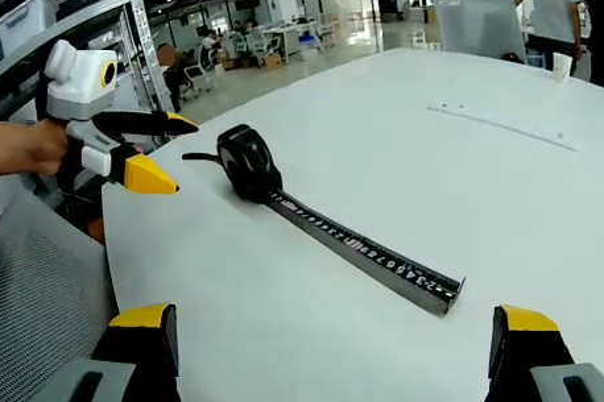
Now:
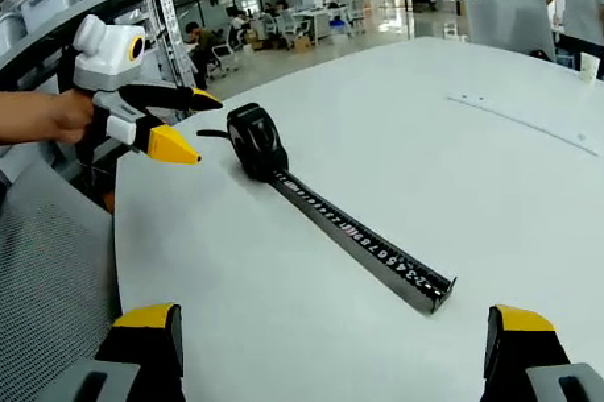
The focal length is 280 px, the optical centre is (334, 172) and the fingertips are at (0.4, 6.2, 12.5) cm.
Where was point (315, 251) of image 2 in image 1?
[316, 266]
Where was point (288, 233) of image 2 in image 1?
[286, 251]
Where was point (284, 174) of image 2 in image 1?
[279, 194]
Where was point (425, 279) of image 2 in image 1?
[435, 283]
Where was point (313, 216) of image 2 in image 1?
[314, 233]
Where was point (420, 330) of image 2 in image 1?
[427, 332]
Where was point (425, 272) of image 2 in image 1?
[434, 276]
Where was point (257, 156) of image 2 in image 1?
[252, 177]
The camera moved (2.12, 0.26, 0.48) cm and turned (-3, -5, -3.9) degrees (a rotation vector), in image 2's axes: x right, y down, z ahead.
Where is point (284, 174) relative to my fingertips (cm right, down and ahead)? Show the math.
Same point in image 1: (279, 194)
Lens distortion: small
With the camera's turn undone = (279, 194) rotated by (3, 5, 3.9) degrees = (303, 176)
Shift in x = 303 - 284 = 19 px
Pixels from centre = 303 - 334 = -31 px
Depth = (focal length * move right - pixels from centre * move ahead) / shift = (280 * 2.12 - (-31) * 0.48) / 19 = (593.6 - (-14.88)) / 19 = 608.48 / 19 = 32.0 cm
Right of the camera ~ -5.9 cm
Down from the camera ~ 0.3 cm
From the fingertips = (right, down, depth) - fingertips = (-5.9, 0.3, 32.0) - (0.4, 6.2, 12.5) = (-6.3, -5.9, 19.5) cm
Is that point where the fingertips would close? no
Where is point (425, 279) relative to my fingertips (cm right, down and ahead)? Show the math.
Same point in image 1: (435, 283)
Lens distortion: large, but it has little effect on this depth
With the camera's turn undone = (435, 283) rotated by (3, 5, 3.9) degrees = (454, 277)
Shift in x = 454 - 425 = 29 px
Pixels from centre = 454 - 334 = 120 px
Depth = (focal length * move right - pixels from centre * move ahead) / shift = (280 * 2.12 - 120 * 0.48) / 29 = (593.6 - 57.6) / 29 = 536 / 29 = 18.5 cm
Right of the camera ~ 6.6 cm
Down from the camera ~ 7.8 cm
From the fingertips = (right, down, depth) - fingertips = (6.6, 7.8, 18.5) - (0.4, 6.2, 12.5) = (6.2, 1.6, 6.0) cm
Is that point where the fingertips would close? no
